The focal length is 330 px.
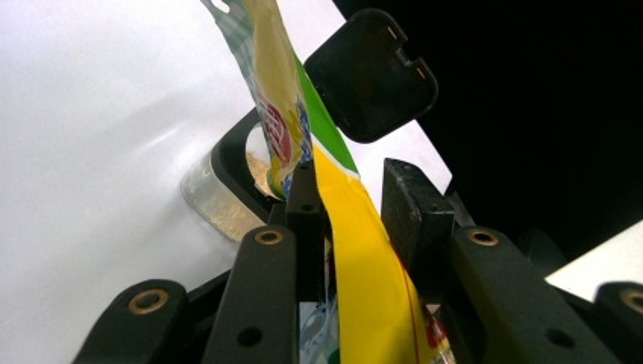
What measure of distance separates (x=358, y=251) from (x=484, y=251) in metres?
0.028

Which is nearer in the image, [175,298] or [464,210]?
[175,298]

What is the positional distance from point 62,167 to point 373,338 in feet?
0.744

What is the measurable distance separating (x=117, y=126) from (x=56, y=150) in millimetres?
39

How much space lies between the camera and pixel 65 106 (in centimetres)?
21.5

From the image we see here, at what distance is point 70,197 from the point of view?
20.4cm

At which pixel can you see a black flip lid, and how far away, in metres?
[370,73], 0.208 metres

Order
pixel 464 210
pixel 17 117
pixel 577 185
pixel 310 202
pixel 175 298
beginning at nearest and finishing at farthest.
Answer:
pixel 175 298 → pixel 310 202 → pixel 17 117 → pixel 577 185 → pixel 464 210

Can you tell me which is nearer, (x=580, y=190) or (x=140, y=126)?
(x=140, y=126)

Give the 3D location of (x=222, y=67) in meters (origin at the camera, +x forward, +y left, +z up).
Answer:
(0.298, 0.090, 0.104)

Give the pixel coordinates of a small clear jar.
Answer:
(220, 199)

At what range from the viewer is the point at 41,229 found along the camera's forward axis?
19.2cm

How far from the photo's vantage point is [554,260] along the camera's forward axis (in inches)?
14.95

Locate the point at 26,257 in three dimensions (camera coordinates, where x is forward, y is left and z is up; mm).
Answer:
(185, 167, -42)

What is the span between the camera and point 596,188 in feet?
3.550

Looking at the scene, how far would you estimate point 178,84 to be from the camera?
26.9 centimetres

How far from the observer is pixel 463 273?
0.069 metres

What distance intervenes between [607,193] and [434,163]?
3.227 feet

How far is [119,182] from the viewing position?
0.732 feet
